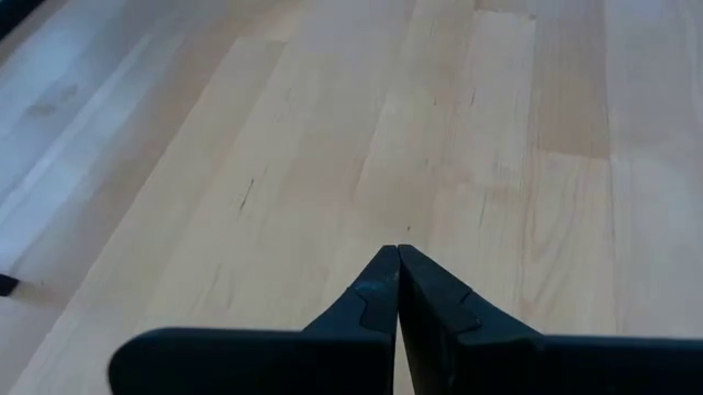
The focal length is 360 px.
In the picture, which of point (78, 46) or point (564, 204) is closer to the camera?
point (564, 204)

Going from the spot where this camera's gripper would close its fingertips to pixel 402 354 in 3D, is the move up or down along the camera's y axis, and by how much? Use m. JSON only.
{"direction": "down", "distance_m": 0.054}

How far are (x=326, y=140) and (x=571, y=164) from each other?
0.491 ft

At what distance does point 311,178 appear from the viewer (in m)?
0.222

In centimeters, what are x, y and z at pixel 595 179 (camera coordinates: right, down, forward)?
(13.8, -1.2, 20.2)

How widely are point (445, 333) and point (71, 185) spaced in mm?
274

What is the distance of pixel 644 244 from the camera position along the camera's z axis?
182mm

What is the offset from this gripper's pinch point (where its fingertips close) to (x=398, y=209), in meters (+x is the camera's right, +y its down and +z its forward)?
(0.015, -0.014, 0.096)

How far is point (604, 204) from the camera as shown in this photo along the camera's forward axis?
0.194 m

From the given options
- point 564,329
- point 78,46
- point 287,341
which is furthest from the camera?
point 78,46

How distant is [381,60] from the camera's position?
266 millimetres

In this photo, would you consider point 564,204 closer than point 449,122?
Yes

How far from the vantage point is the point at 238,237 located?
0.208 metres

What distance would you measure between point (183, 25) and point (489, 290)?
1.069 feet

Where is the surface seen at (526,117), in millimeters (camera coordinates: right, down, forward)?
(110, -53, 227)

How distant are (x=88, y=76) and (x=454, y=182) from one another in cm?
30.6

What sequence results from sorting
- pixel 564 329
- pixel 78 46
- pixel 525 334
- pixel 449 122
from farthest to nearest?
1. pixel 78 46
2. pixel 449 122
3. pixel 564 329
4. pixel 525 334

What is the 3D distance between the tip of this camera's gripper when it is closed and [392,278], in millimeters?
28

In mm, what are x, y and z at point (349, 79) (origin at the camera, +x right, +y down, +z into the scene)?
(-3, -89, 260)

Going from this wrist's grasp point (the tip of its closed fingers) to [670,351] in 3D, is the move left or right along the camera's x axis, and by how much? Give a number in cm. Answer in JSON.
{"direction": "right", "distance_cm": 2.1}

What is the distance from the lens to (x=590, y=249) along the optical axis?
0.601 ft

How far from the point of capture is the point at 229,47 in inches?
11.46

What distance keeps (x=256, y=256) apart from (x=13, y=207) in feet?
0.580

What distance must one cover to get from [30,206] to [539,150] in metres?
0.330

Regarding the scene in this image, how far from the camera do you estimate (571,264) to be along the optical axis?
18.1cm

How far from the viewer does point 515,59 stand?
9.93 inches

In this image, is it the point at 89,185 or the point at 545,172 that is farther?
the point at 89,185
